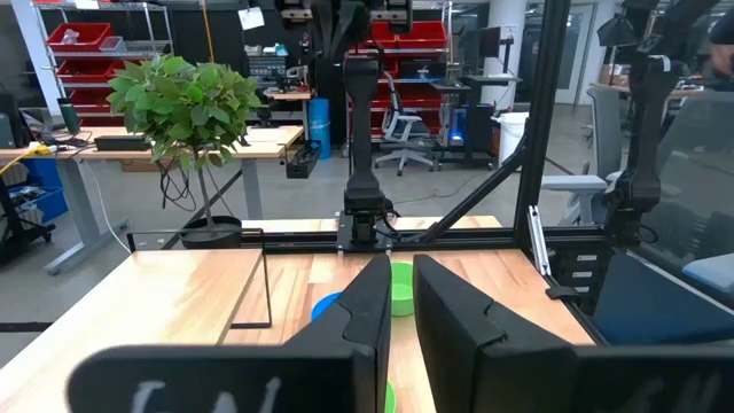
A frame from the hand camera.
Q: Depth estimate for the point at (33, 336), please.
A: 1.86 m.
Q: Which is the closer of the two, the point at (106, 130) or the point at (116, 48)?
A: The point at (106, 130).
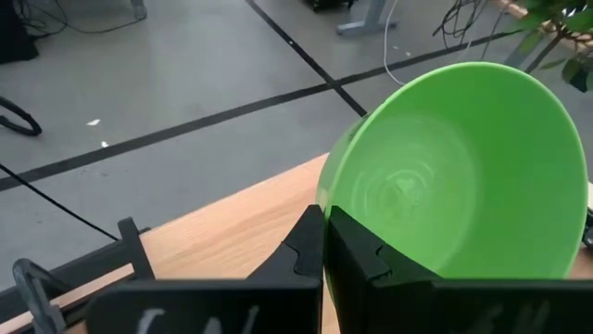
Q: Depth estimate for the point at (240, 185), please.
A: 1.47 m.
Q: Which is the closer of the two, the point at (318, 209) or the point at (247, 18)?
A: The point at (318, 209).
